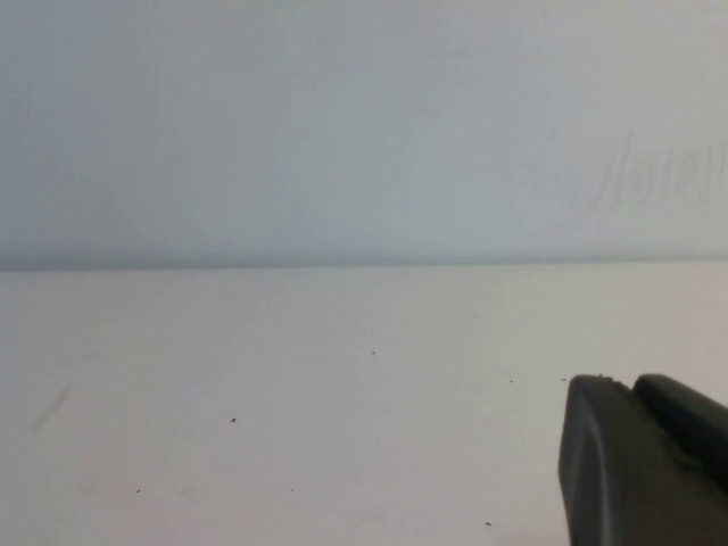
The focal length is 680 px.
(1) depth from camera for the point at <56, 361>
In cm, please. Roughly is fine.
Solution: approximately 63 centimeters
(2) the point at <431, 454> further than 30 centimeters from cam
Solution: yep
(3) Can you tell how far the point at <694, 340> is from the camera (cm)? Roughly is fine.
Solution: approximately 62 centimeters
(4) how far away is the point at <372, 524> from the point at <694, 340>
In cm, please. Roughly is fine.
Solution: approximately 37 centimeters
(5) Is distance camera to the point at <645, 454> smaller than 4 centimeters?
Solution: nope
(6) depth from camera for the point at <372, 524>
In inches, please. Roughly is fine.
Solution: approximately 17 inches
